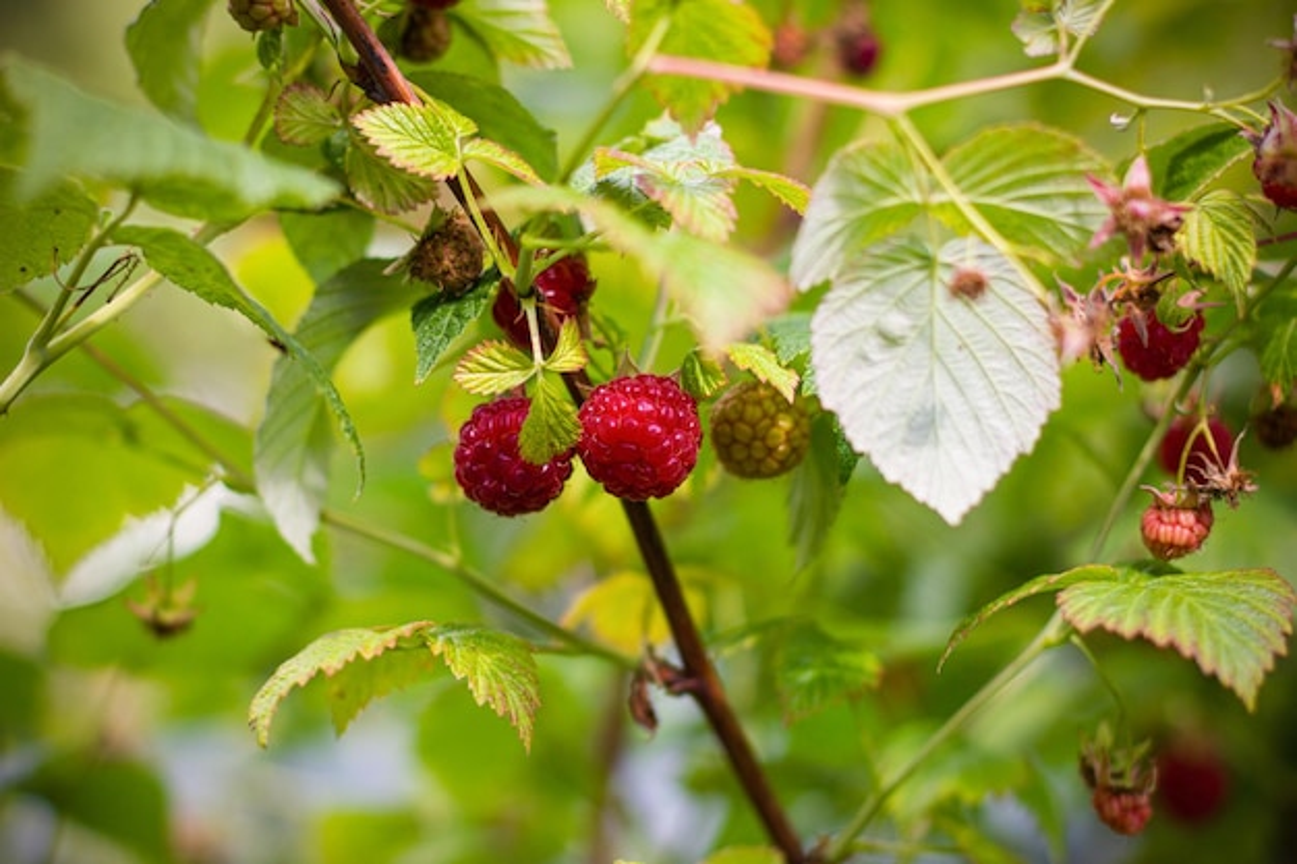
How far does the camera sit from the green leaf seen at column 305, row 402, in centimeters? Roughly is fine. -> 35 centimeters.
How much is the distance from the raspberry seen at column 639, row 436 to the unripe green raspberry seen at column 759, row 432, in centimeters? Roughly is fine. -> 4 centimeters.
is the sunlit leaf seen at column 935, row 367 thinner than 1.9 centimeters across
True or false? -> False.
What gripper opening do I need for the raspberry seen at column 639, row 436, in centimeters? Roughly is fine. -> 2 centimeters.
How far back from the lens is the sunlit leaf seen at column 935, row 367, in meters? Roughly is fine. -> 0.29 meters.
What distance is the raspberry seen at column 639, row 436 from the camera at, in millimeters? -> 291 millimeters.
